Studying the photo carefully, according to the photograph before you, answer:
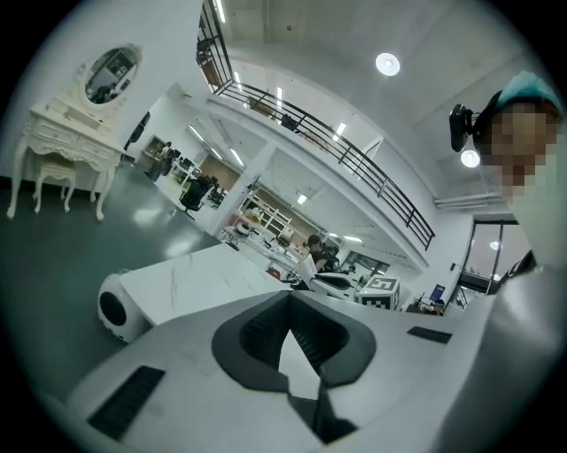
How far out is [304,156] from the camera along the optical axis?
264.9 cm

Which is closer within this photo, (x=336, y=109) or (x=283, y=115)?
(x=283, y=115)

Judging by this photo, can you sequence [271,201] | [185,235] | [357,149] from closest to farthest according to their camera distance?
1. [185,235]
2. [357,149]
3. [271,201]

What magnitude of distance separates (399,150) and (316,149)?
9.591ft

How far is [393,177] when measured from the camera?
3.108 meters

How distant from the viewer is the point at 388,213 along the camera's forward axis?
8.912 ft

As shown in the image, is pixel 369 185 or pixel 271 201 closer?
pixel 369 185

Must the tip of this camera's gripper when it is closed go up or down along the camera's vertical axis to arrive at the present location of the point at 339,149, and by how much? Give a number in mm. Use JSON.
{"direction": "up", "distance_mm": 1963}

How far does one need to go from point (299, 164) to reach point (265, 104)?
1.918 m

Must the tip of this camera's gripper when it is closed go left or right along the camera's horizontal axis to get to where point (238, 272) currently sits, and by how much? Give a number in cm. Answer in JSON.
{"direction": "left", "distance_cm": 24.8}

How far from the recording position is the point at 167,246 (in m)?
1.368

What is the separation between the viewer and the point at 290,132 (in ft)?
8.297

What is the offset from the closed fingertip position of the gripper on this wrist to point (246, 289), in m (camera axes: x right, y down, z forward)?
(-0.179, 0.223, 0.422)

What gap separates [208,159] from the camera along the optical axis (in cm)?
591.8

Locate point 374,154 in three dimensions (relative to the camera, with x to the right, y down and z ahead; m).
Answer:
(2.449, -1.995, 3.089)

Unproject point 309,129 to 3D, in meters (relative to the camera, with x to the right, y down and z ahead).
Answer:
(0.564, -2.344, 2.829)

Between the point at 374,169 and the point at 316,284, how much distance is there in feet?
12.679

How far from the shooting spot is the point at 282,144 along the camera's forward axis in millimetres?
2621

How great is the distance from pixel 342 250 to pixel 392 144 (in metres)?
4.982

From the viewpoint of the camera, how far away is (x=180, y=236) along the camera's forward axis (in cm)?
177.1

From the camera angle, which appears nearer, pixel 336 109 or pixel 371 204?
pixel 371 204

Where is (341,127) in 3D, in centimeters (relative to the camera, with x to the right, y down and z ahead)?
(216.5, -386.1, 436.7)

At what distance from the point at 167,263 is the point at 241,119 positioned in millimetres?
3468

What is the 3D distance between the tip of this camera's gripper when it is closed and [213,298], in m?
0.390

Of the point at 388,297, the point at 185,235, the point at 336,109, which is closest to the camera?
the point at 388,297

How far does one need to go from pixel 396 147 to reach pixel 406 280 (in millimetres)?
4139

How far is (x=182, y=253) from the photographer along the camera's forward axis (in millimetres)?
1497
